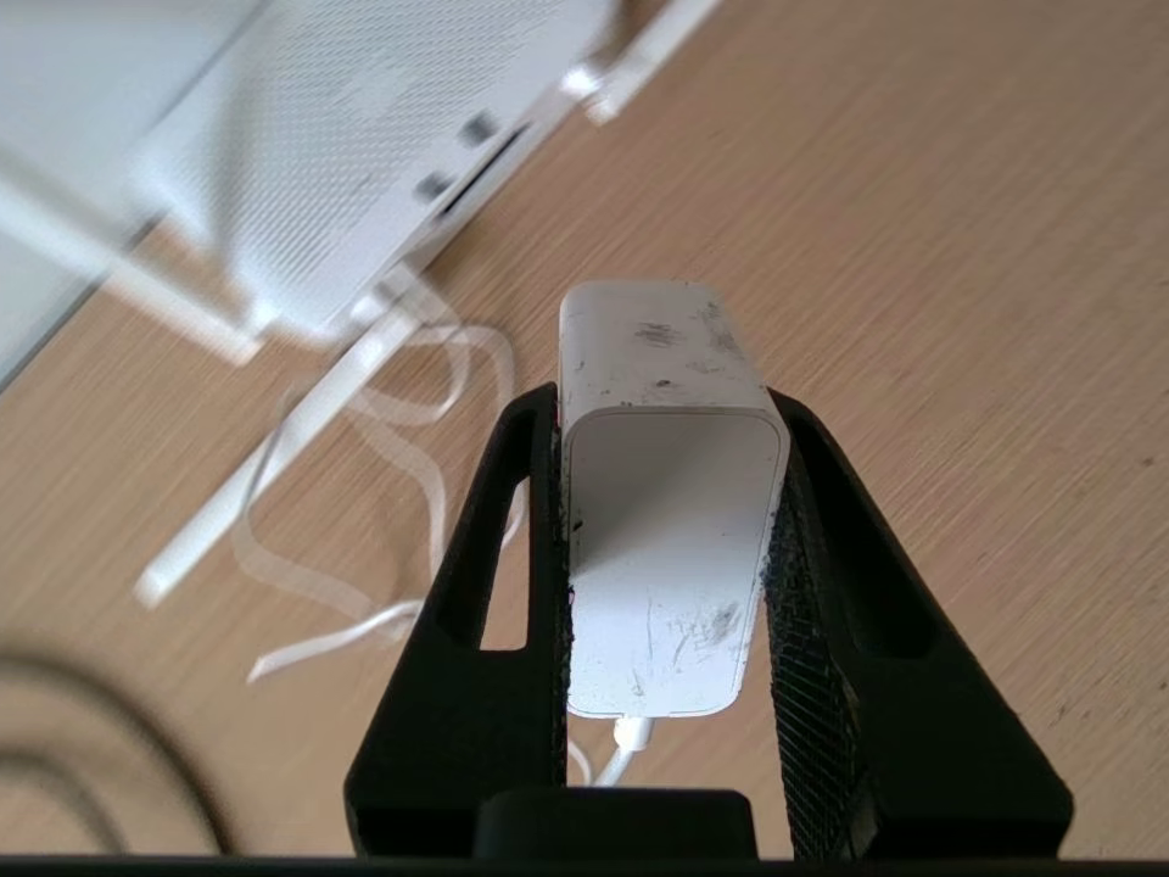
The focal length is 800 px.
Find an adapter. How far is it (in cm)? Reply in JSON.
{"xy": [667, 513], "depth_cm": 10.6}
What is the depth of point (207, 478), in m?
0.365
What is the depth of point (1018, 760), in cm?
7.0
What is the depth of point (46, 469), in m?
0.378
